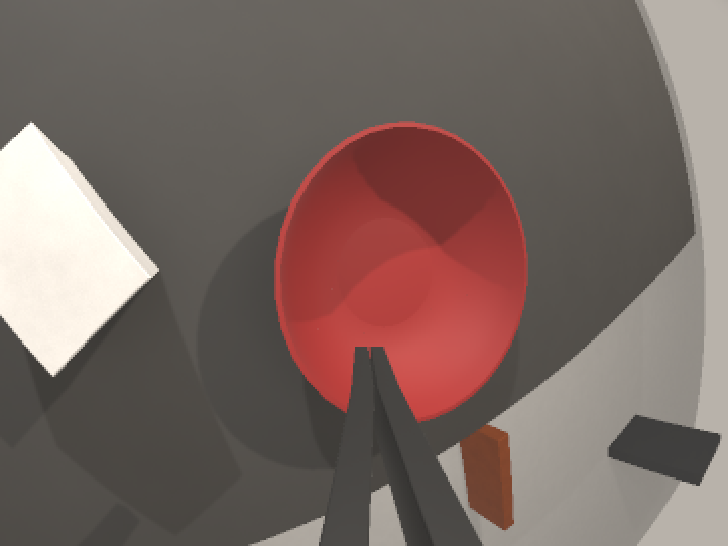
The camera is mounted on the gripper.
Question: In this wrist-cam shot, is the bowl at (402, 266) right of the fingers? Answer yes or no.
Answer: Yes.

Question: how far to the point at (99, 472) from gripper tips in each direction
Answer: Go 16.2 cm to the left, 12.6 cm down and 3.7 cm forward.

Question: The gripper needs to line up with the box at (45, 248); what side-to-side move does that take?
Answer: Around 12.5 cm to the left.

